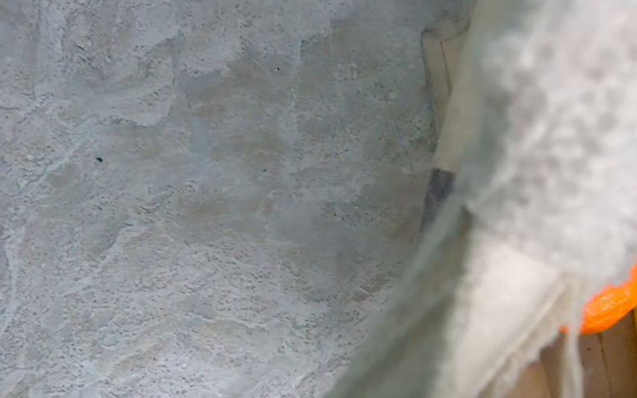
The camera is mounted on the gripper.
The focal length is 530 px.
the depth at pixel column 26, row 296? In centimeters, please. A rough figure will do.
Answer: 29 cm
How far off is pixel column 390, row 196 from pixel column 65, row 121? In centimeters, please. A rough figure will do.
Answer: 18 cm
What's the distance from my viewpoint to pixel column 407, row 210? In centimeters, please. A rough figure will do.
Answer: 30 cm
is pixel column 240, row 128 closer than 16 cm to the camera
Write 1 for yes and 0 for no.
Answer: 0
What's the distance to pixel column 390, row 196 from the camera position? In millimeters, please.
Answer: 306 mm
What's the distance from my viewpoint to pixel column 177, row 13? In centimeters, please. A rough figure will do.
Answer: 33 cm
